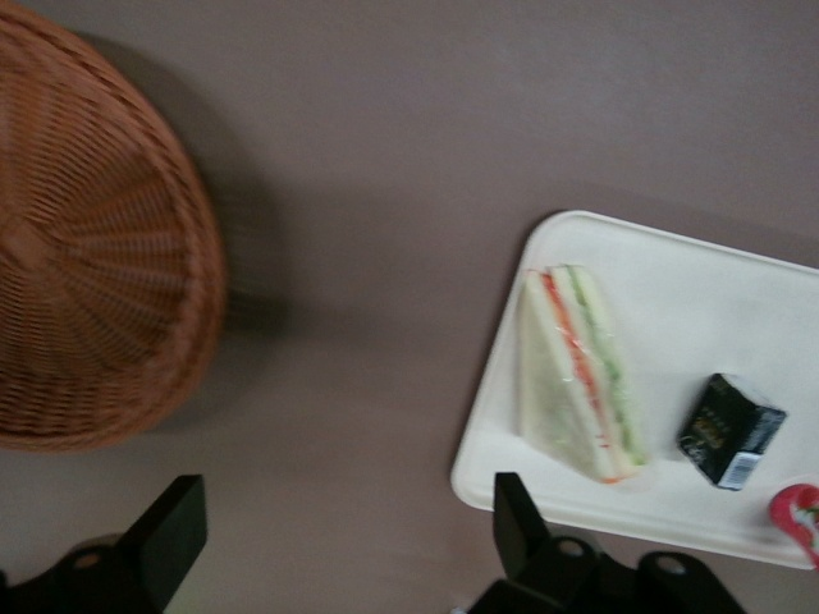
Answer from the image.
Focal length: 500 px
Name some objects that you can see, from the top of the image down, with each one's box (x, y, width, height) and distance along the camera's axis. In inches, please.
1. brown wicker basket: [0, 0, 225, 452], 13.8 in
2. white tray: [452, 211, 367, 357], 14.8 in
3. wrapped sandwich: [518, 266, 128, 216], 12.5 in
4. small black box: [677, 374, 110, 116], 14.5 in

